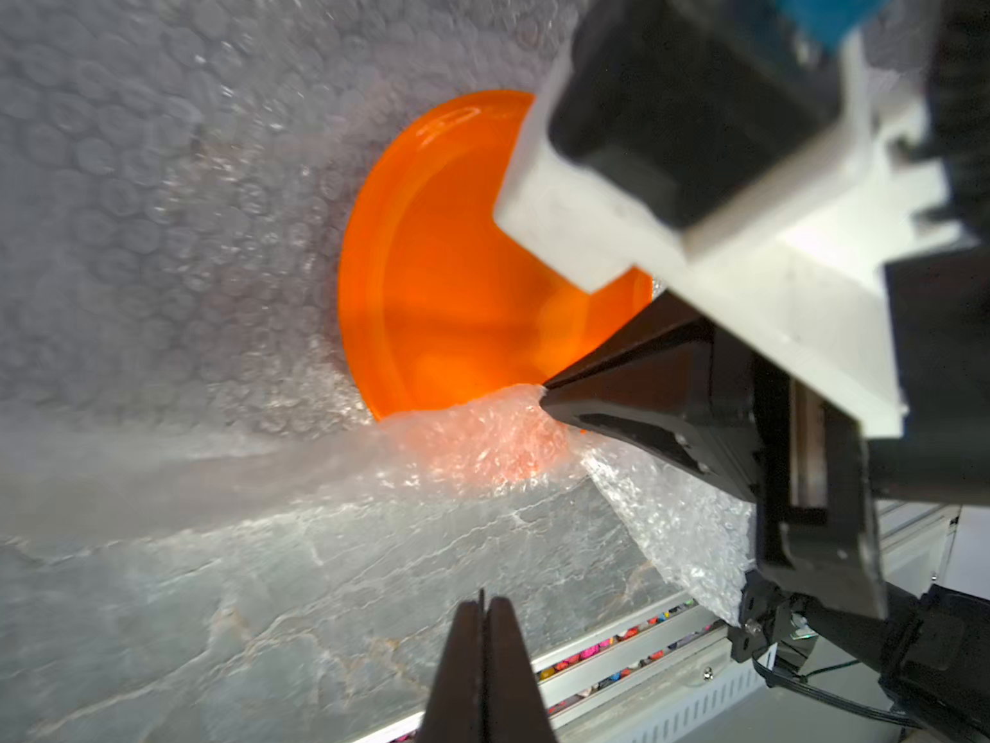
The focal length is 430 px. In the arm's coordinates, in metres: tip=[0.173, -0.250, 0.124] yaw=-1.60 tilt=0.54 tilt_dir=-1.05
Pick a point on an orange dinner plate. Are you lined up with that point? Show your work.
Orange dinner plate: pixel (437, 280)
Where the gripper would land: (357, 460)
Offset right in the image ~ 0.036 m
Offset up in the image ~ 0.072 m
Image right, in the arm's axes = (cos(yaw), sin(yaw)) = (cos(-1.60), sin(-1.60)) = (-0.029, -1.000)
Image up, in the arm's axes = (-sin(yaw), cos(yaw)) = (1.000, -0.029)
Move = offset right * image right + offset up * image up = 0.036 * (-0.029, -1.000) + 0.072 * (1.000, -0.029) = (0.071, -0.038) m
Goal = tip + move = (0.173, -0.250) + (0.071, -0.038) = (0.244, -0.288) m
Distance to move = sqrt(0.071**2 + (-0.038)**2) = 0.081 m
Lined up (within 0.02 m)? 0.081 >= 0.02, so no
